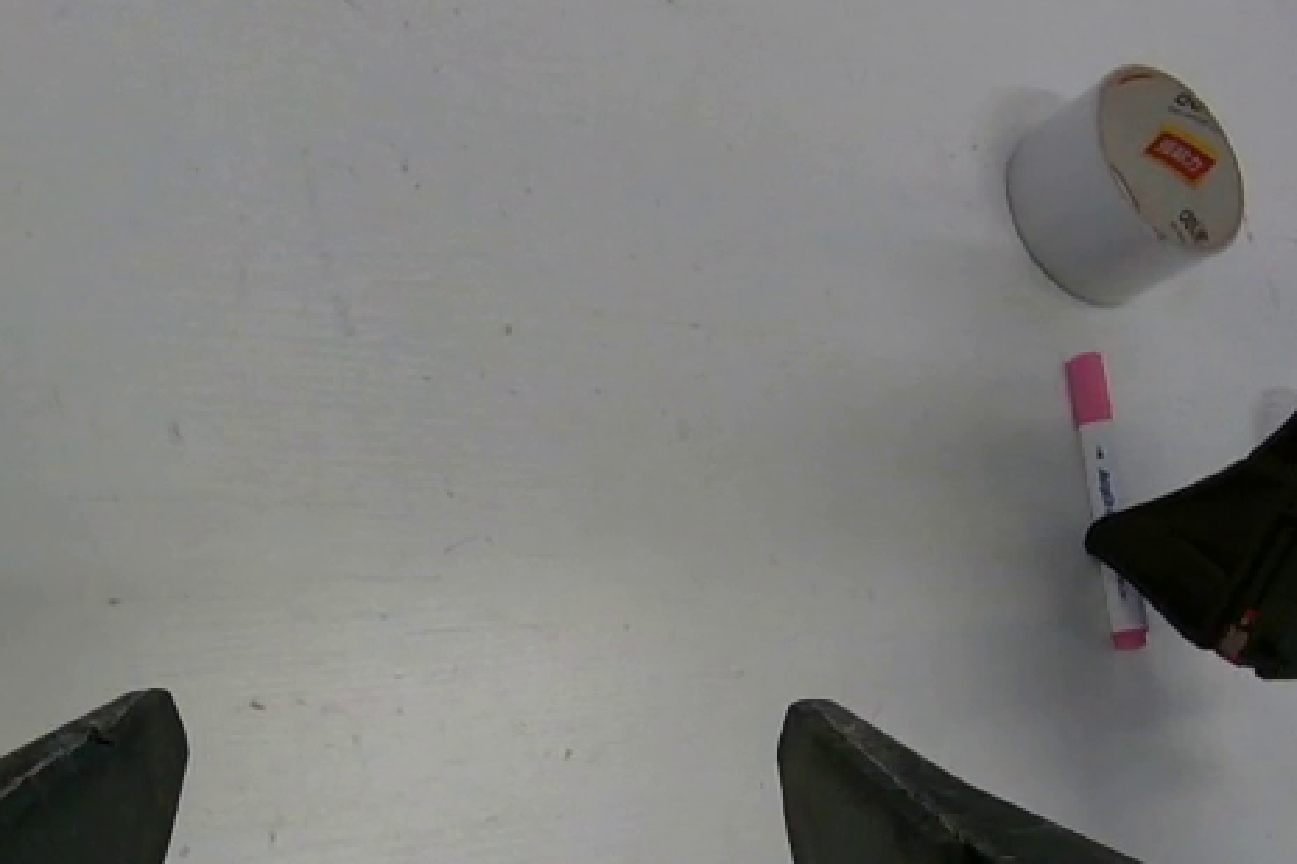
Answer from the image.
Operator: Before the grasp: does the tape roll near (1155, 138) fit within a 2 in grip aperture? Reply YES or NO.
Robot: NO
